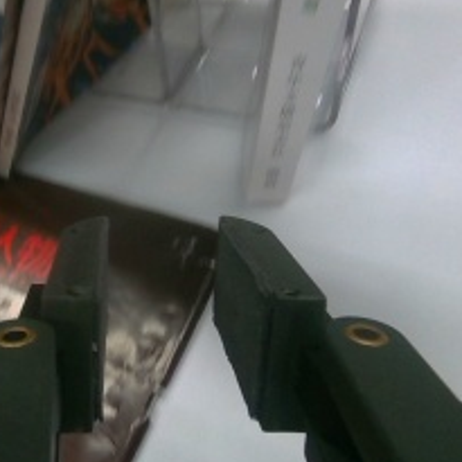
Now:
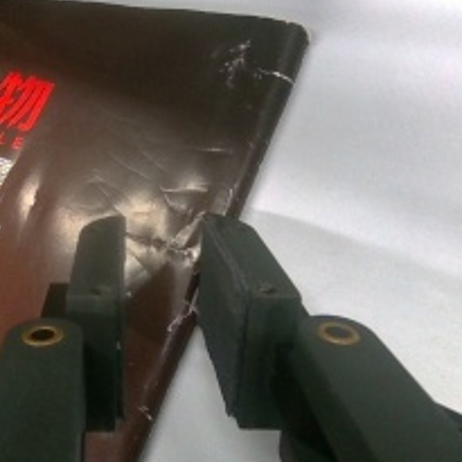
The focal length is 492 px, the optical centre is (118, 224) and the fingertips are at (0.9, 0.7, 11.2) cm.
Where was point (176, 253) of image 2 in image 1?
[140, 376]
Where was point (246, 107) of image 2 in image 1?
[192, 284]
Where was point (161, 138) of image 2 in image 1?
[134, 295]
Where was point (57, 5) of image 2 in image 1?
[67, 192]
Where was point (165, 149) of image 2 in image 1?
[137, 304]
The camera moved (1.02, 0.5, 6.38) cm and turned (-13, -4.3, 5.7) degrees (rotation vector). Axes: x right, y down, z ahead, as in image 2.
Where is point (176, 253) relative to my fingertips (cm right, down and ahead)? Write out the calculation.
In image 1: (140, 376)
Lens distortion: small
Without the rotation = (140, 376) rotated by (13, 4.3, -5.7) degrees = (185, 256)
Disparity in x = 185 - 176 = 9 px, too small to triangulate
Estimated depth ~ 11.1 cm
Right of the camera = (x - centre x) * depth / focal length = (176 - 118) * 11.1 / 492 = 1.3 cm
Down from the camera = (y - centre y) * depth / focal length = (253 - 224) * 11.1 / 492 = 0.7 cm
Offset = (right, down, depth) - fingertips = (1.3, 0.7, 11.1) - (0.9, 0.7, 11.2) = (0.4, 0.0, -0.1) cm
Between the fingers? yes
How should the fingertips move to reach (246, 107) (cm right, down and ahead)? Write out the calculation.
In image 1: (192, 284)
Lens distortion: small
Without the rotation = (192, 284) rotated by (13, 4.3, -5.7) degrees = (230, 162)
Disparity in y = 162 - 107 = 55 px
Pixels from centre = 162 - 224 = -62 px
Depth = (focal length * move down - pixels from centre * move ahead) / disparity = (492 * 0.5 - (-62) * 6.38) / 55 = (246 - (-395.56)) / 55 = 641.56 / 55 = 11.7 cm
Right of the camera = (x - centre x) * depth / focal length = (246 - 118) * 11.7 / 492 = 3.0 cm
Down from the camera = (y - centre y) * depth / focal length = (107 - 224) * 11.7 / 492 = -2.8 cm
Offset = (right, down, depth) - fingertips = (3.0, -2.8, 11.7) - (0.9, 0.7, 11.2) = (2.1, -3.5, 0.5) cm
Between the fingers? no
